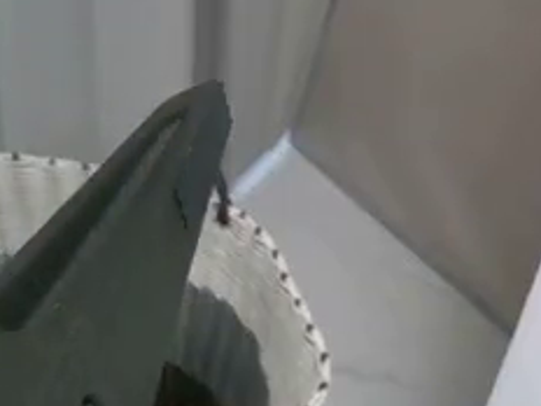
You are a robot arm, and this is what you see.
Find the distance between the spot at [448, 199] and the camera.
4.8 ft

Measure how far the spot at [523, 31] and the spot at [385, 236] are from each other.
1.8 ft

Give the depth of the spot at [451, 344] relative to the camera.
4.6 ft

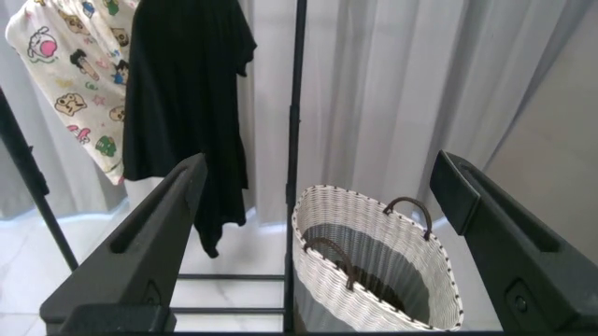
Find the distance between the spot at [483, 138] and the camera.
4.3 ft

Measure how far the spot at [494, 134] and the spot at [437, 34] are from each other.
1.9 ft

Give the depth of the spot at [437, 34] relative to the camera.
3.4 ft

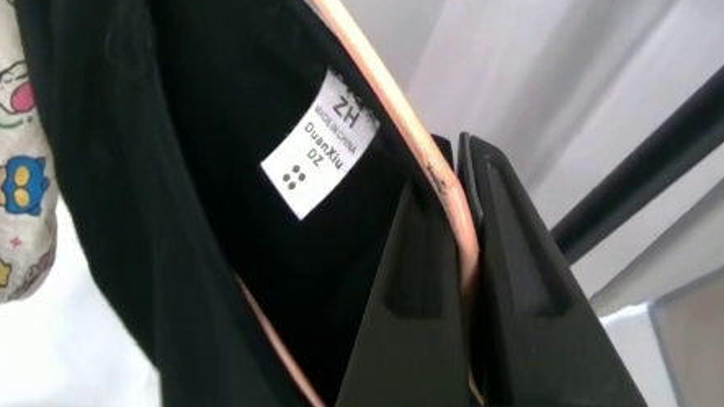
Find the distance between the spot at [665, 273] and the camera.
3.9 ft

Measure how far the spot at [605, 272] and the spot at [69, 272] are from each other.
3.6 ft

Give the depth of the spot at [710, 129] relative to the camera.
0.6 ft

